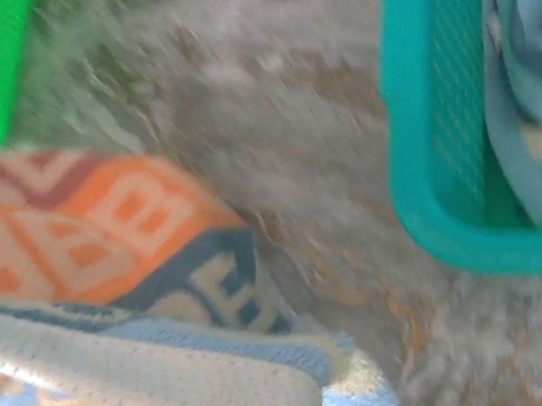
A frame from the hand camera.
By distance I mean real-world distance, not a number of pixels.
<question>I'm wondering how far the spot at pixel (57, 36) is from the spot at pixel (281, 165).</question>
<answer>Around 0.221 meters.</answer>
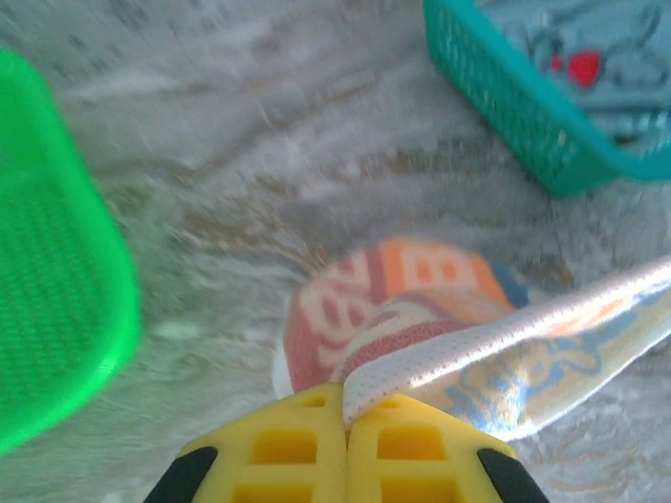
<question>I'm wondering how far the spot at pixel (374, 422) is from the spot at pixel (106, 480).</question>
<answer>Around 0.281 meters.</answer>
